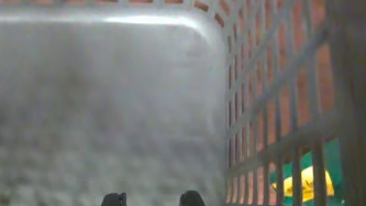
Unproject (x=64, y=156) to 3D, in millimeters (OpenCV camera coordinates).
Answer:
(-113, 50, 332)

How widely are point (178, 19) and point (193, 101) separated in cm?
8.9

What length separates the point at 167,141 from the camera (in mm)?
336

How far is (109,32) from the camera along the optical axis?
0.365 metres

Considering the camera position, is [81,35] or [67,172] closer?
[67,172]

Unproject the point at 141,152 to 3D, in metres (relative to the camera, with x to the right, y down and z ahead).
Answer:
(-0.039, 0.046, 0.333)

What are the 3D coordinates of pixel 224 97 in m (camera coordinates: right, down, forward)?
(0.039, -0.006, 0.346)

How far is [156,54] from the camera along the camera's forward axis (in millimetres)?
358

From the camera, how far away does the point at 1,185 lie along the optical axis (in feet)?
1.063

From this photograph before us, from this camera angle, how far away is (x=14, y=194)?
0.322 m

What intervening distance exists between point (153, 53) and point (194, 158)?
112mm

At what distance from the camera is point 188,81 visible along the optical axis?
0.350 metres

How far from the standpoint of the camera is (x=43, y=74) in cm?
35.4

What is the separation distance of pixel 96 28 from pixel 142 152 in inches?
5.47

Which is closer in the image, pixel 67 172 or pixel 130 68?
pixel 67 172

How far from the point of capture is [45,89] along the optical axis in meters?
0.350

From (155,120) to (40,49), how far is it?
0.468 ft

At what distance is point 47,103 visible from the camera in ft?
1.137

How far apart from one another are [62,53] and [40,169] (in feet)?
0.386

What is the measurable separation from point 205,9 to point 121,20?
0.087 m
